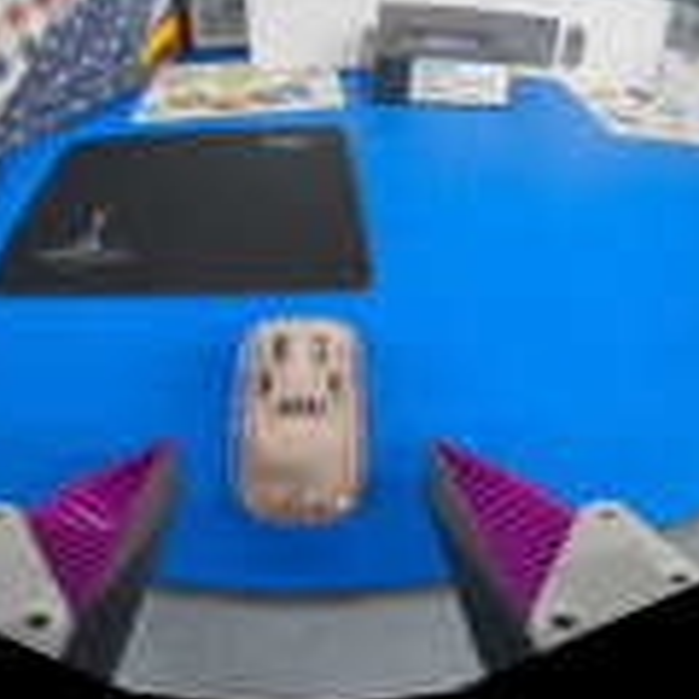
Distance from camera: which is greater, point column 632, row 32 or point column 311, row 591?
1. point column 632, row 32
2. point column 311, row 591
1
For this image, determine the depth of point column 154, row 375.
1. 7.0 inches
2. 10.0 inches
2
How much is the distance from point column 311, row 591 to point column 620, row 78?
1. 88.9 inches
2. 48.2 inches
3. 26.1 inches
3
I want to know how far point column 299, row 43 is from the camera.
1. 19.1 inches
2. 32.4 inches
1
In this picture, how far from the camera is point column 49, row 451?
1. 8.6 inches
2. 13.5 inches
1
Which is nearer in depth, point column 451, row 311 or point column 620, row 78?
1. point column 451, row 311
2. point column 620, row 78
1
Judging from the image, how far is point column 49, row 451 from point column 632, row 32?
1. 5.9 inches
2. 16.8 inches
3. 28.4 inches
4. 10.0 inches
3
